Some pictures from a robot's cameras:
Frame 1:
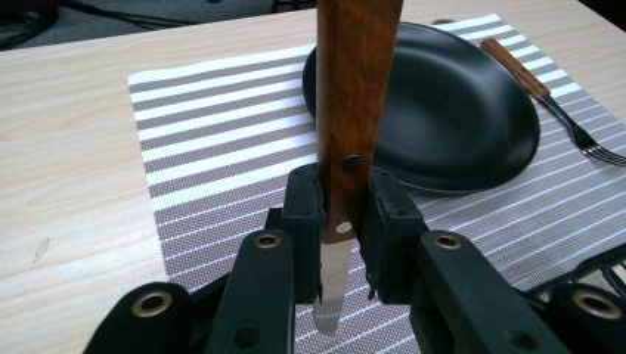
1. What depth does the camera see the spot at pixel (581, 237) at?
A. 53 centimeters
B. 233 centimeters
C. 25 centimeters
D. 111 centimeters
C
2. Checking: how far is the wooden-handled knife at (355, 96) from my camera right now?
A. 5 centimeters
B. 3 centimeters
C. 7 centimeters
C
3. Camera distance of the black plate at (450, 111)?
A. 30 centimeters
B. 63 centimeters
A
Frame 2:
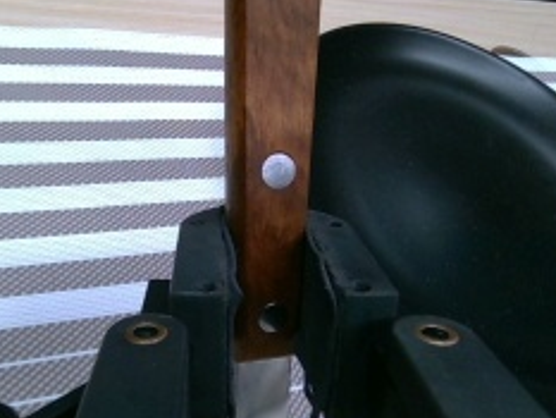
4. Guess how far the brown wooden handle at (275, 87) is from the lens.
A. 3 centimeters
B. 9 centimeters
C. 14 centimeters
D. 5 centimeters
B
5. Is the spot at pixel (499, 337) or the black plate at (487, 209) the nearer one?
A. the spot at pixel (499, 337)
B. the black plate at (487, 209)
A
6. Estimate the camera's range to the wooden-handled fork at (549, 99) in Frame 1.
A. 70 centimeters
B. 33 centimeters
B
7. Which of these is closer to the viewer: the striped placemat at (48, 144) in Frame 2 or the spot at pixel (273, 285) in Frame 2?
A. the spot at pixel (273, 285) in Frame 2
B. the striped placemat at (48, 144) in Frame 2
A
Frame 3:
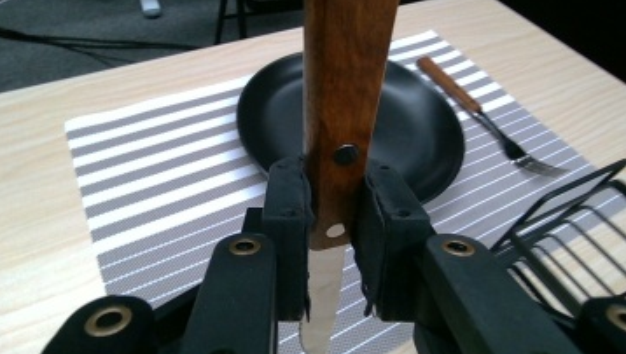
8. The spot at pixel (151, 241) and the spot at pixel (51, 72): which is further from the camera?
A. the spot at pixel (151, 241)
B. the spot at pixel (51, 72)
B
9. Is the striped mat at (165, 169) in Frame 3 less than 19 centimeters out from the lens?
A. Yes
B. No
B
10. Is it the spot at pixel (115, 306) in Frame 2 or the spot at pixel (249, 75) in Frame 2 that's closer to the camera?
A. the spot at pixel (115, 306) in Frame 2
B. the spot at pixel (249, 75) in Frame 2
B
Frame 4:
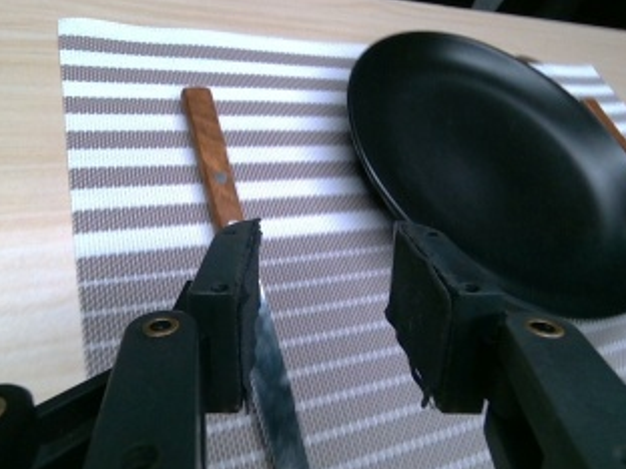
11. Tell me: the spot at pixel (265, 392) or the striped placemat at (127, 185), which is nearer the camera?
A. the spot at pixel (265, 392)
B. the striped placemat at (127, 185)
A
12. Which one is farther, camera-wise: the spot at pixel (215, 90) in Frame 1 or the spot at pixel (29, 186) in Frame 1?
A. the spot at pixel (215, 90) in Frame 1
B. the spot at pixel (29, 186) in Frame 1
A
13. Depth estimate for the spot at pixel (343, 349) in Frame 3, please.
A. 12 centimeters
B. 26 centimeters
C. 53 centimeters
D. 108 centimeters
B
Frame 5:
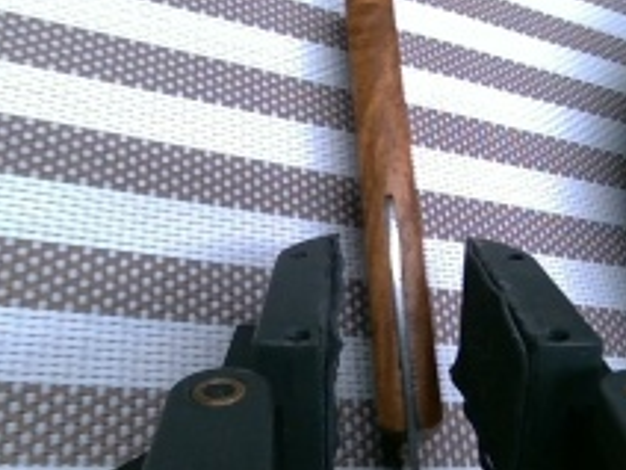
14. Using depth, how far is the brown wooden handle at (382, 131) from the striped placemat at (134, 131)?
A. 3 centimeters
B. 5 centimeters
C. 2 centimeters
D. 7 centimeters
B
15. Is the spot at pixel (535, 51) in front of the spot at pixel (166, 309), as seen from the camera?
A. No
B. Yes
A
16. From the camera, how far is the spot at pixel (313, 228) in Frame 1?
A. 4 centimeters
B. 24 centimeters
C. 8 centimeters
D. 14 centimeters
C
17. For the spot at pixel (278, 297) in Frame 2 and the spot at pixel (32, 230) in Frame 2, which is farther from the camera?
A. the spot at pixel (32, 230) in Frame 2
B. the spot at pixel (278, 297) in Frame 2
A
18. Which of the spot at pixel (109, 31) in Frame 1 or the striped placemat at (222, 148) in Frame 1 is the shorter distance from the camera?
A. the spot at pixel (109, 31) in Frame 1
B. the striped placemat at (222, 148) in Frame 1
B
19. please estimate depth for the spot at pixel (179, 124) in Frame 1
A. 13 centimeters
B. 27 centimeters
B
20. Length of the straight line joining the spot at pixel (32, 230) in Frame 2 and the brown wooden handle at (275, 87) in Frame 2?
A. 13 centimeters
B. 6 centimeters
A
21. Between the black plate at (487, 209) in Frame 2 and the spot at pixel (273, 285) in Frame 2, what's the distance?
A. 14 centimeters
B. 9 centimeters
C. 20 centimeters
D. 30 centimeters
C
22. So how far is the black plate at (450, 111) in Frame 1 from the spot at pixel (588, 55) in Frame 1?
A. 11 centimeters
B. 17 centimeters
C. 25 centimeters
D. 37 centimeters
C
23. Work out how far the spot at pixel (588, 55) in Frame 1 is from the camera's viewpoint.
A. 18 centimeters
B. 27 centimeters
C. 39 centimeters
C
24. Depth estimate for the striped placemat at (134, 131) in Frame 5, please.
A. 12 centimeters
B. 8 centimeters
A
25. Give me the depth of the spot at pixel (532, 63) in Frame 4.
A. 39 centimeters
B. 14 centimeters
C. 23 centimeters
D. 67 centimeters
A
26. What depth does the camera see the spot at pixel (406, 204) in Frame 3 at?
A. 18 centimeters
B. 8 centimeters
B
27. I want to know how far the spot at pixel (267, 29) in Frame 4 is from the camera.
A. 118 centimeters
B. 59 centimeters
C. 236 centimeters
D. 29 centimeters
D
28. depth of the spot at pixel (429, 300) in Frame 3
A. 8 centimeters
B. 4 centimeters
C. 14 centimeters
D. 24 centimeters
A
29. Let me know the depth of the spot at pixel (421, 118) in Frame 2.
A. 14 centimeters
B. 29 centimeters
B
